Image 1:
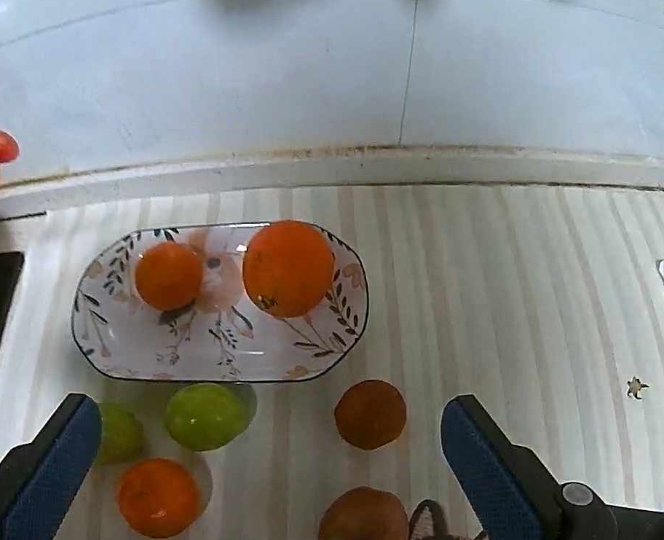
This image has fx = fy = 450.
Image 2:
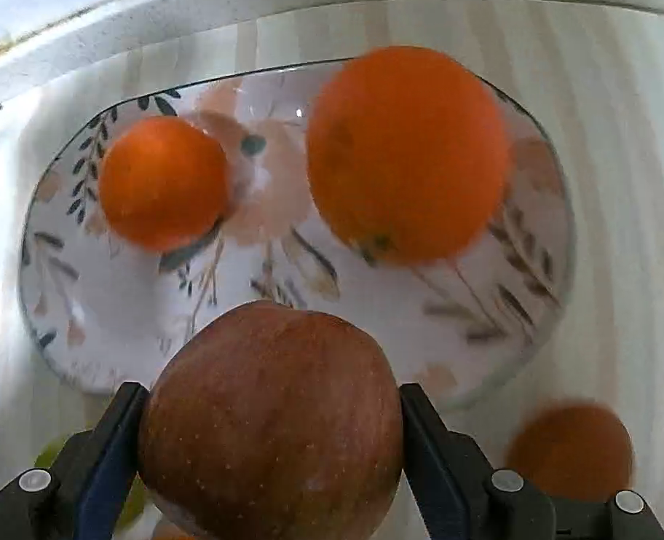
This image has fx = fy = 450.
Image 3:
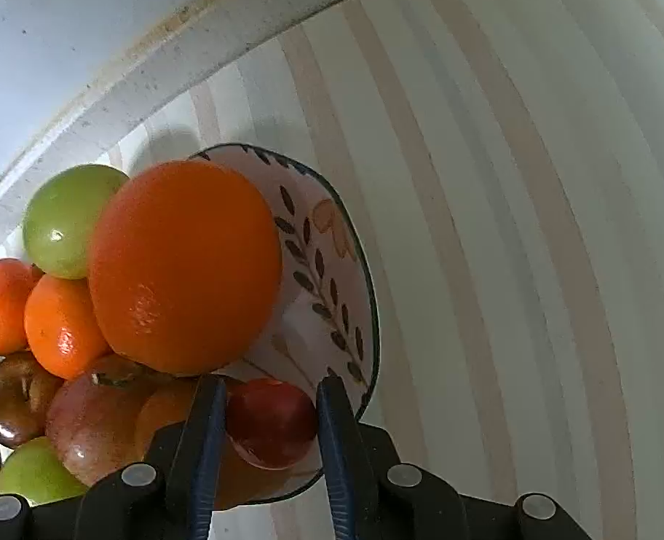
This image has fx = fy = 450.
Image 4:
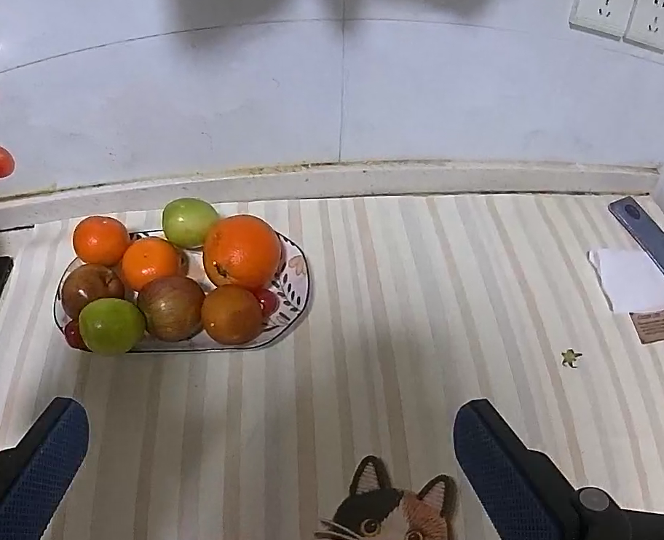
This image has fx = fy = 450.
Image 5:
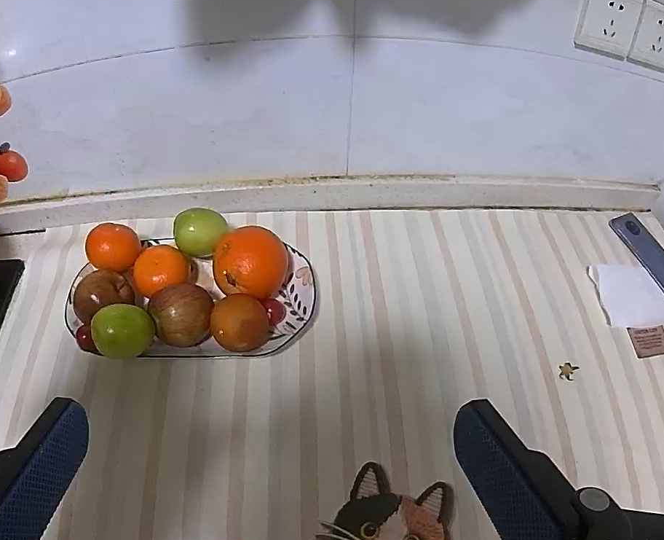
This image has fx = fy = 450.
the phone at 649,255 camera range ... 22.2 in.
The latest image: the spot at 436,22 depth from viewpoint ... 16.0 in.
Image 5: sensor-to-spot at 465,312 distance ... 19.4 in.
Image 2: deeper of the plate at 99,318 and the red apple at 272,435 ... The plate.
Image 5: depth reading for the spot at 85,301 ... 15.9 in.
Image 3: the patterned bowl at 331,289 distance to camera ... 7.0 in.
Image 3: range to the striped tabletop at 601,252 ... 5.9 in.
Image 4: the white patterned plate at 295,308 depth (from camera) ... 17.3 in.
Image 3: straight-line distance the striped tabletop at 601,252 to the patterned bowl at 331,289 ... 4.3 in.
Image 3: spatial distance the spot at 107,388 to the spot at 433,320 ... 5.4 in.
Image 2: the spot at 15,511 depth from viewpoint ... 2.1 in.
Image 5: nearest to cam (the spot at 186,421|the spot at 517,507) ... The spot at 517,507.
